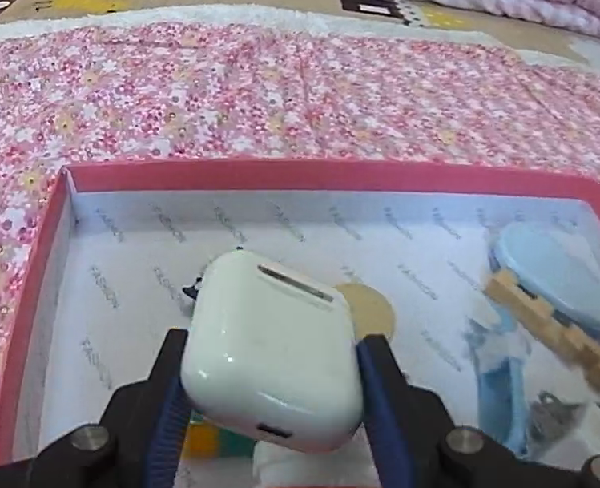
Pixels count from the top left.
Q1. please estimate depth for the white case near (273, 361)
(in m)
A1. It's roughly 0.102 m from the lens.

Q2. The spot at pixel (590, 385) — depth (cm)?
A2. It's about 18.9 cm away.

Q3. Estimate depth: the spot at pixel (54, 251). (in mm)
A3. The depth is 178 mm.

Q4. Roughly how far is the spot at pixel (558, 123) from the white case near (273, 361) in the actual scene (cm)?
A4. roughly 38.5 cm

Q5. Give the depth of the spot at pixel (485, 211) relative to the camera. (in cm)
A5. Approximately 25.0 cm.

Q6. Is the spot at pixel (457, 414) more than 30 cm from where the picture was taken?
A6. no

